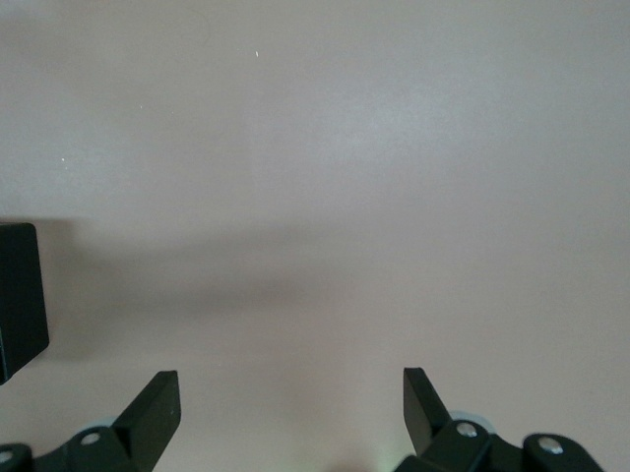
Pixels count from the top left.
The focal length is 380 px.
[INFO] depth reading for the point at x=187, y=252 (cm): 63
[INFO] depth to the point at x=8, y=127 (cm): 60
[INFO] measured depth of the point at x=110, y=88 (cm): 58
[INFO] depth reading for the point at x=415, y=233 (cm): 61
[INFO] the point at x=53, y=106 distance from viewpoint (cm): 59
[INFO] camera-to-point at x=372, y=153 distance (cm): 59
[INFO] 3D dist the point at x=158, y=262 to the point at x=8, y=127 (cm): 31
